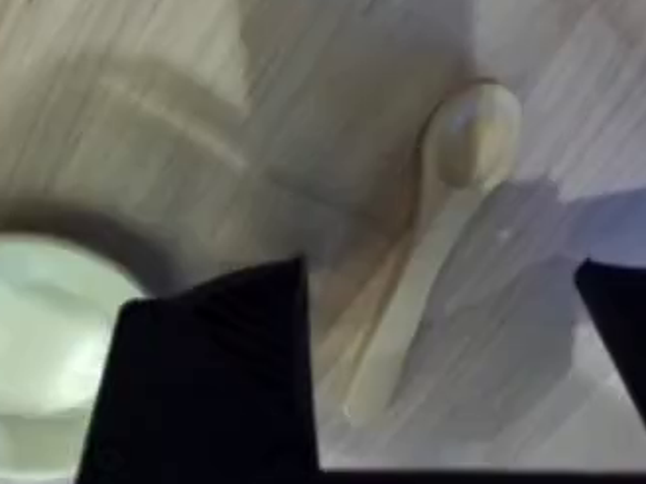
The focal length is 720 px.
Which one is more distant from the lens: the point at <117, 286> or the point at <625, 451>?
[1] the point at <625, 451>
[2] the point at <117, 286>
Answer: [1] the point at <625, 451>
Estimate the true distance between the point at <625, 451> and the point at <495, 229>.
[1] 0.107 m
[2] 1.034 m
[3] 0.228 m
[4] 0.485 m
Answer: [1] 0.107 m
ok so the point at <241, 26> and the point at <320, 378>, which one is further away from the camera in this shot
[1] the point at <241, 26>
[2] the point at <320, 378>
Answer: [2] the point at <320, 378>
